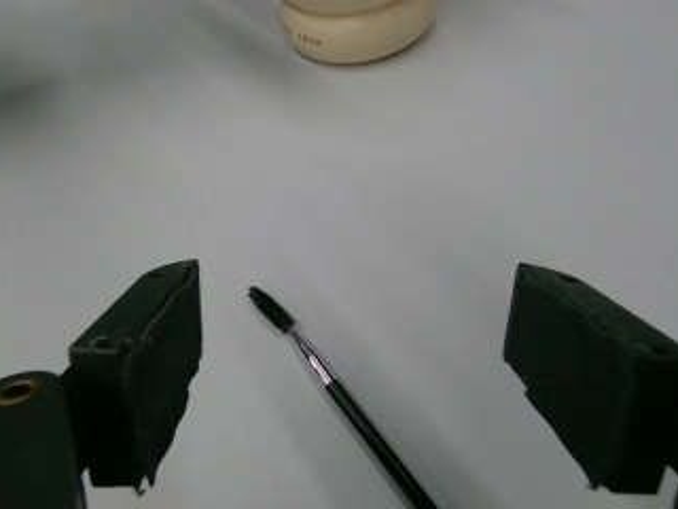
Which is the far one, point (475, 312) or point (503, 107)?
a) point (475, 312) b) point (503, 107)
b)
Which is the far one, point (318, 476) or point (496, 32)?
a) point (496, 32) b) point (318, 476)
a)
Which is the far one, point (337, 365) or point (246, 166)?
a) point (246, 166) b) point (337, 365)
a)
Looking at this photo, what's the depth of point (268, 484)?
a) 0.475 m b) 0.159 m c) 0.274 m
b)
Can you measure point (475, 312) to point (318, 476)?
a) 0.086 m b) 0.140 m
a)
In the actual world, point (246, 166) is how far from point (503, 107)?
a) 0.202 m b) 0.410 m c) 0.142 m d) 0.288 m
c)
